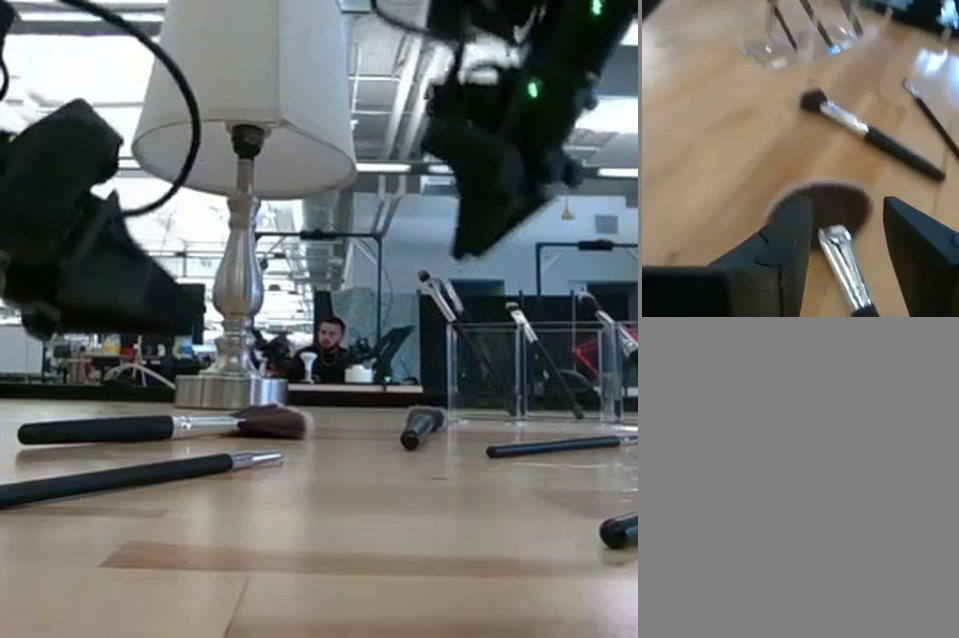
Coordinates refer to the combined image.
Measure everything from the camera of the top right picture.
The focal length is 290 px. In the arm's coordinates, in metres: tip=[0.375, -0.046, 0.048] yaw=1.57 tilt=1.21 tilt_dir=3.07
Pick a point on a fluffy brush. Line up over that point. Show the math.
Fluffy brush: pixel (835, 231)
Spot straight below the gripper: (821, 288)
Gap right in the picture ≈ 0.008 m
Gap up in the picture ≈ 0.035 m
Picture right, in the arm's axes = (cos(yaw), sin(yaw)) = (cos(1.57), sin(1.57)) = (0.001, 1.000)
Picture up, in the arm's axes = (-sin(yaw), cos(yaw)) = (-1.000, 0.001)
Move = gap right × picture right + gap up × picture up = 0.008 × (0.001, 1.000) + 0.035 × (-1.000, 0.001) = (-0.035, 0.008) m
Goal = tip + move = (0.375, -0.046) + (-0.035, 0.008) = (0.340, -0.038) m
Length of the move = √((-0.035)² + 0.008²) = 0.036 m
Lined up before moving (within 0.02 m)? 0.036 ≥ 0.02, so no
